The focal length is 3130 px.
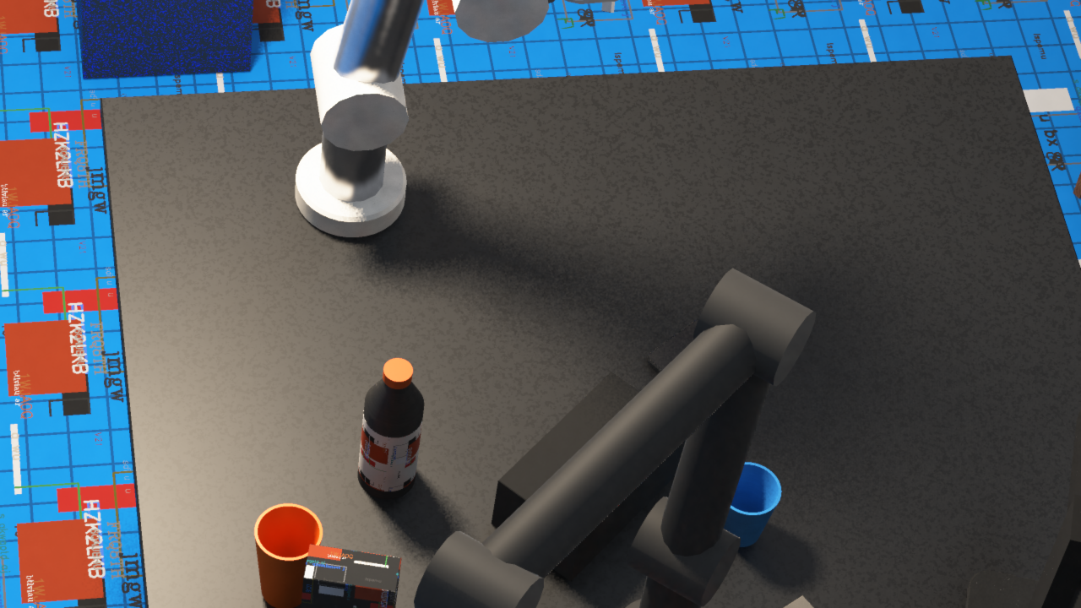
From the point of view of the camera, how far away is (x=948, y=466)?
342.7cm

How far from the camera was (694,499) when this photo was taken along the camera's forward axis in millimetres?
2993

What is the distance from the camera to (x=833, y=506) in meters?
3.379

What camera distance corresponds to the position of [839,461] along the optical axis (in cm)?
341.6

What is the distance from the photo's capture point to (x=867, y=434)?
3.443 meters

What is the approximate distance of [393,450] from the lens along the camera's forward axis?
3.254m

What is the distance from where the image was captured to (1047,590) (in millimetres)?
3117

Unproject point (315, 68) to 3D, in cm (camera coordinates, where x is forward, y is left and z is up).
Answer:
(342.6, 24.6, 25.7)

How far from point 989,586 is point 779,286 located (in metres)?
0.446

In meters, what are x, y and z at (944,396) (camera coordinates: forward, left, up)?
(3.486, -0.449, -0.103)

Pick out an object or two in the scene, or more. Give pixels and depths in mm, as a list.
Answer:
- cup (285,551): 3231 mm

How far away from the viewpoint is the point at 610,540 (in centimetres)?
331.8

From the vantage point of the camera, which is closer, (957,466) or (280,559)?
(280,559)

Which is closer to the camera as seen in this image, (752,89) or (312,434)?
(312,434)

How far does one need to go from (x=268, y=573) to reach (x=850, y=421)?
2.268ft

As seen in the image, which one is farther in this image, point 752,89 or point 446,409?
point 752,89

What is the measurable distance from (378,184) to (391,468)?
0.396 meters

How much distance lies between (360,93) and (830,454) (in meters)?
0.645
